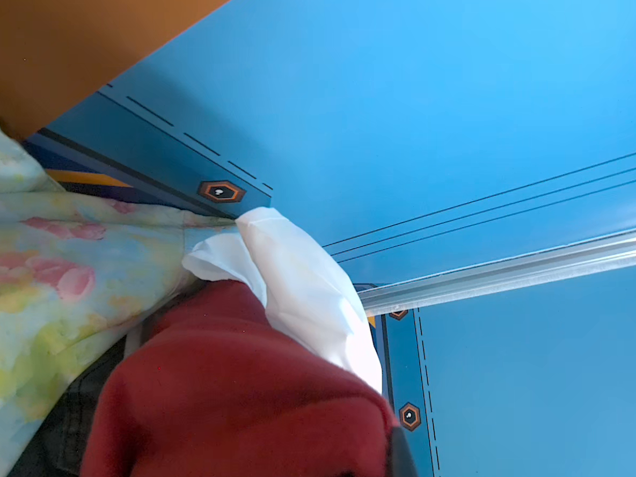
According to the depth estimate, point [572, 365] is 53.1 cm from the camera.
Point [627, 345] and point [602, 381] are 6.6 cm apart.
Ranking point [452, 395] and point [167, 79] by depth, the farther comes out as point [452, 395].
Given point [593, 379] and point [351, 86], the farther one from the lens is point [593, 379].
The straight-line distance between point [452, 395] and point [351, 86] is 57.7 cm.
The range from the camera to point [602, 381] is 50.1 cm.
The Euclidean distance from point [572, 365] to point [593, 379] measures 3.4 cm.
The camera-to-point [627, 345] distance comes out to 49.4 cm.
